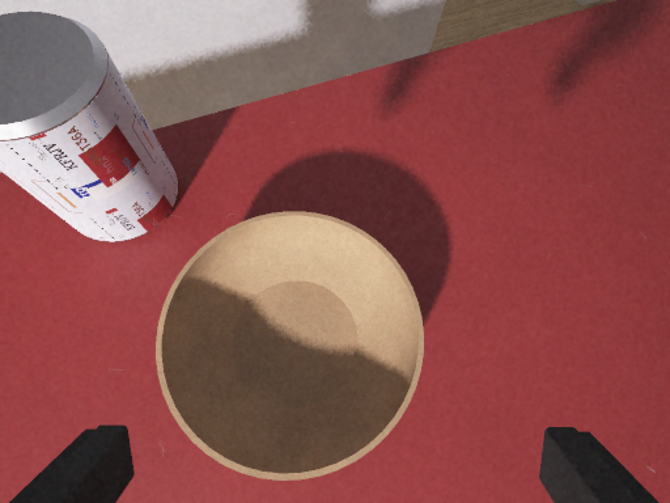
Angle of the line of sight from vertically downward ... 23 degrees
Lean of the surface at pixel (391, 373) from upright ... 40 degrees
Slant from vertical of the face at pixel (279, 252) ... 49 degrees
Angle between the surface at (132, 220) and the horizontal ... 90 degrees
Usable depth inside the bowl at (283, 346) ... 3.6 cm
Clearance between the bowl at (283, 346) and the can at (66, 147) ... 5.1 cm
